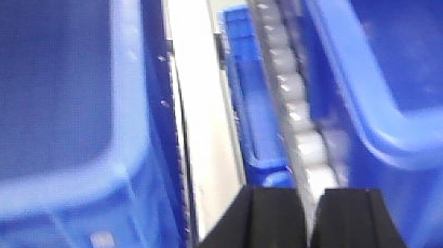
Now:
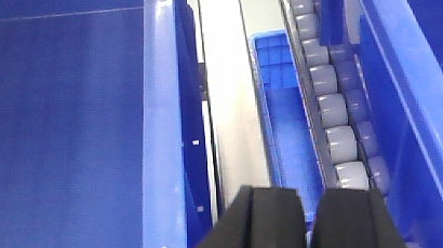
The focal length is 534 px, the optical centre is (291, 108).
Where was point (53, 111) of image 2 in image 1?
[42, 39]
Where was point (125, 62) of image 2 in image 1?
[102, 1]
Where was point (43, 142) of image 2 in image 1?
[34, 62]
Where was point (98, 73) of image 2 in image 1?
[79, 10]
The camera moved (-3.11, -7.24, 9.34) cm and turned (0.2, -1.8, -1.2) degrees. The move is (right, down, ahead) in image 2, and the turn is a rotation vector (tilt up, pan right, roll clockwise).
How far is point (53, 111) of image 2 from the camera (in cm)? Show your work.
In image 1: (42, 39)
Lens distortion: small
Corrected for the turn = (42, 39) rotated by (-0.2, 1.8, 1.2) degrees = (64, 37)
Shift in y = 37 - 111 = -74 px
Pixels from centre = 37 - 108 = -71 px
Depth = (focal length * move down - pixels from centre * move ahead) / shift = (534 * (-7.24) - (-71) * 9.34) / (-74) = (-3866.16 - (-663.14)) / (-74) = -3203.02 / (-74) = 43.3 cm
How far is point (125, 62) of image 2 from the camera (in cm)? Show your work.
In image 1: (102, 1)
Lens distortion: small
Corrected for the turn = (102, 1) rotated by (-0.2, 1.8, 1.2) degrees = (123, 0)
Shift in y = 0 - 62 = -62 px
Pixels from centre = 0 - 108 = -108 px
Depth = (focal length * move down - pixels from centre * move ahead) / shift = (534 * (-7.24) - (-108) * 9.34) / (-62) = (-3866.16 - (-1008.72)) / (-62) = -2857.44 / (-62) = 46.1 cm
